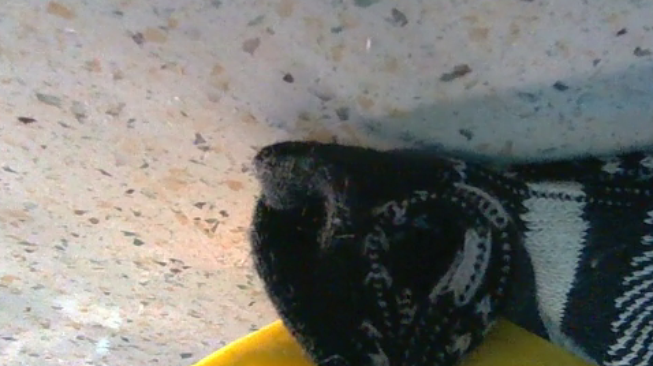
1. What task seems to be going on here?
The gripper seems to be picking up or handling a patterned knitted item, possibly a sock.
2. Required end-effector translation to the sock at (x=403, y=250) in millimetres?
right: 1 millimetre; up: 23 millimetres; back: 5 millimetres
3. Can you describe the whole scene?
A dark knitted item with a white pattern, which looks like a sock, lies on a pale speckled surface. Something bright yellow shows at the bottom edge, partly hidden by the fabric. A shadow falls across the upper right of the surface.
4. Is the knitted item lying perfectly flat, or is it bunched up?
bunched up
